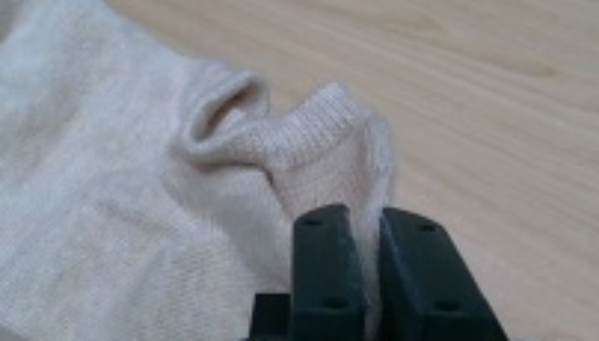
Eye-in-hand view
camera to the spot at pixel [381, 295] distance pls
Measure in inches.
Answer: approximately 3.7 in
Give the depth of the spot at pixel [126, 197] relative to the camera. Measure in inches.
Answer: approximately 4.9 in
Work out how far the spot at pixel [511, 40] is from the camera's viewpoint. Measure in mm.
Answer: approximately 244 mm
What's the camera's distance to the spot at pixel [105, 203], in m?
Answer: approximately 0.125 m
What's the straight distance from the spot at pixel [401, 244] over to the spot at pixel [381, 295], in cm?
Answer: approximately 0.9 cm
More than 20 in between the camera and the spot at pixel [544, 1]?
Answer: no
